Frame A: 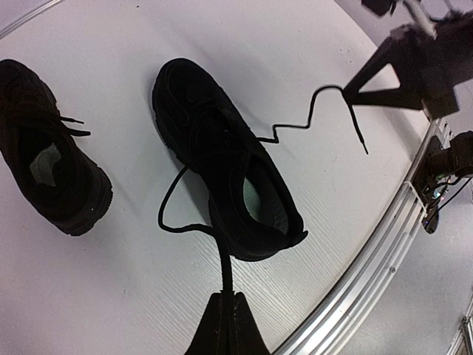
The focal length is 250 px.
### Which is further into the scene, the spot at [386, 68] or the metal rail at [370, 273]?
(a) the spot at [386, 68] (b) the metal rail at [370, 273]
(a)

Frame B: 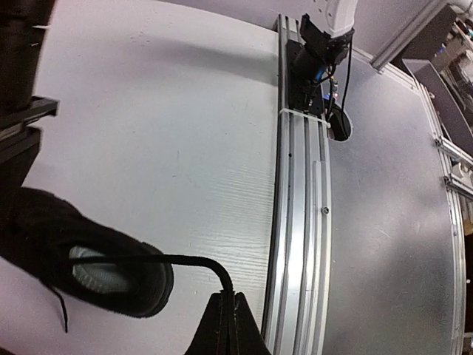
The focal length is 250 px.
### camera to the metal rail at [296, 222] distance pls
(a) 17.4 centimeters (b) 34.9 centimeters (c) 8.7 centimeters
(b)

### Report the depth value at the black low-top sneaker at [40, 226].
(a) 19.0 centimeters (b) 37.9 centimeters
(a)

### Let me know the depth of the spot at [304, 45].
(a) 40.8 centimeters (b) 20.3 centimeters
(a)

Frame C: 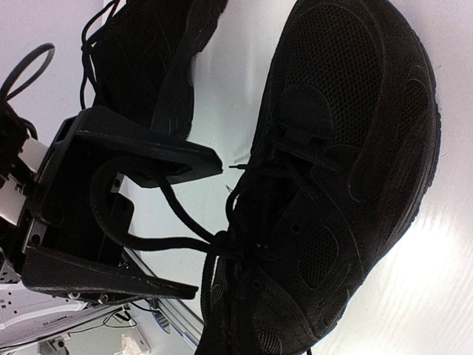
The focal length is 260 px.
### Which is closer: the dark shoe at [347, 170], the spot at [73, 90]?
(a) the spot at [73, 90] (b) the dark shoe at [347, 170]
(b)

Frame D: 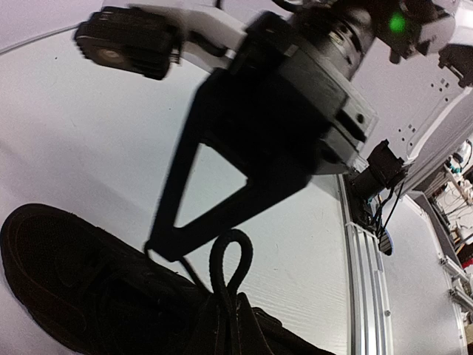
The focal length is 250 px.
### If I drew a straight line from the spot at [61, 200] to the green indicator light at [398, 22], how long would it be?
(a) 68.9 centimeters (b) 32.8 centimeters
(b)

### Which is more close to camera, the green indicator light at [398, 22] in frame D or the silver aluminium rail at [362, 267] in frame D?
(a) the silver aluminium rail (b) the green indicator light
(b)

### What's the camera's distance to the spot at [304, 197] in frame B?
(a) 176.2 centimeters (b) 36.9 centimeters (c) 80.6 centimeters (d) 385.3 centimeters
(b)

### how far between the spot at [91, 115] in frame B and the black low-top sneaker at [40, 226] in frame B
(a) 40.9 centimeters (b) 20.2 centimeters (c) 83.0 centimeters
(b)

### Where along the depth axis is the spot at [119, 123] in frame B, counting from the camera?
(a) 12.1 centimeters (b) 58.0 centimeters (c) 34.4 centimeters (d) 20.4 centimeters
(c)

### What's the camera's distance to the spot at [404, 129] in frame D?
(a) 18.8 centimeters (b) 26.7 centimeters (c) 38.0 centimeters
(c)

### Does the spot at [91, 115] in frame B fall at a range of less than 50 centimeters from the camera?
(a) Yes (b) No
(a)

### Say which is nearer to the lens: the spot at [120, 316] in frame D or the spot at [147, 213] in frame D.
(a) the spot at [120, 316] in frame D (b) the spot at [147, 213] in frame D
(a)

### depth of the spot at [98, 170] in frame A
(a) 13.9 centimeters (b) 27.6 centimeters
(b)

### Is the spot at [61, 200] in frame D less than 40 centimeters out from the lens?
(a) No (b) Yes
(b)

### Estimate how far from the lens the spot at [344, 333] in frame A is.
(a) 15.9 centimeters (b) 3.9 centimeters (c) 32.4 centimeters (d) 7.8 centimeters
(c)

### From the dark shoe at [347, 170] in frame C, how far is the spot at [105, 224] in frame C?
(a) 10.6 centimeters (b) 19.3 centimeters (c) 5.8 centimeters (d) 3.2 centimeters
(a)

